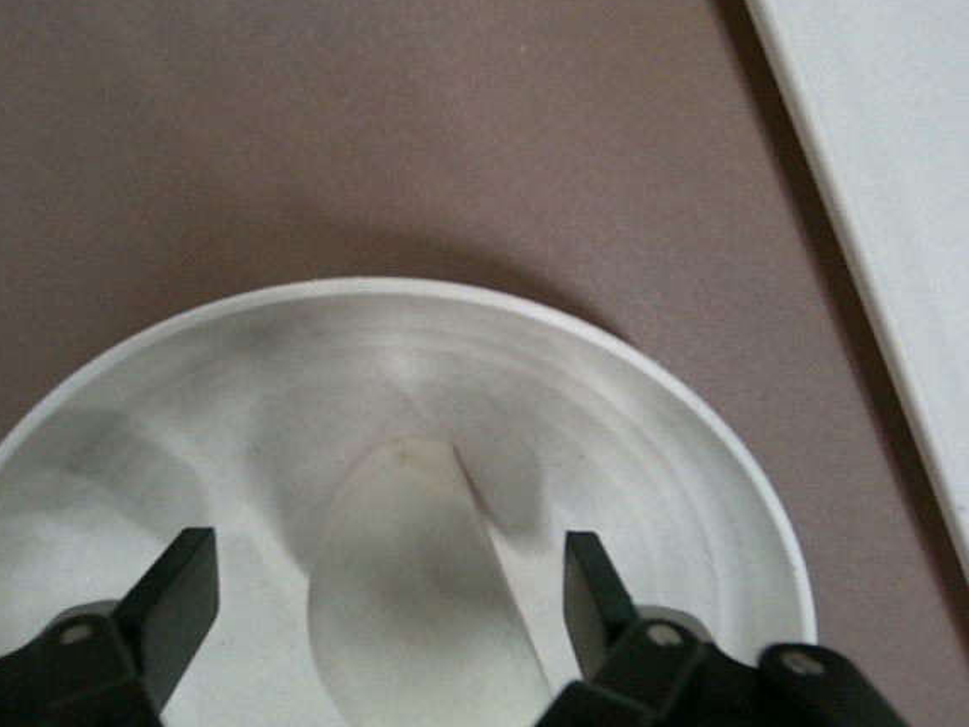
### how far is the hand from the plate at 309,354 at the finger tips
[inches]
2.4

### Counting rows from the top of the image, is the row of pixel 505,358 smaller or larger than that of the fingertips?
smaller

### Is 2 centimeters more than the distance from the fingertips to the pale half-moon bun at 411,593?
no

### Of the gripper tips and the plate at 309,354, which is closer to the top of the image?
the plate at 309,354

